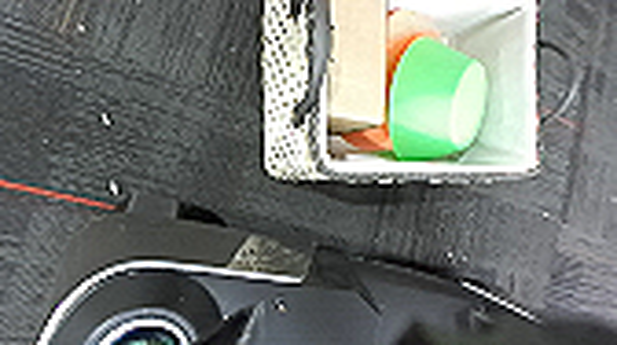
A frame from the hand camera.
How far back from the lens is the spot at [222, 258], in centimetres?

25.0

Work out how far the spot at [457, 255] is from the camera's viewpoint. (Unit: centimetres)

68.1

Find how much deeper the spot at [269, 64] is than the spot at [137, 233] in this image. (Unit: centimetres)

21.6

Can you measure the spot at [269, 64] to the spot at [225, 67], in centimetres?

6.9

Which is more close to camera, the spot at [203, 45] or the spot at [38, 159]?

spot at [38, 159]

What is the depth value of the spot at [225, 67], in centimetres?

49.3

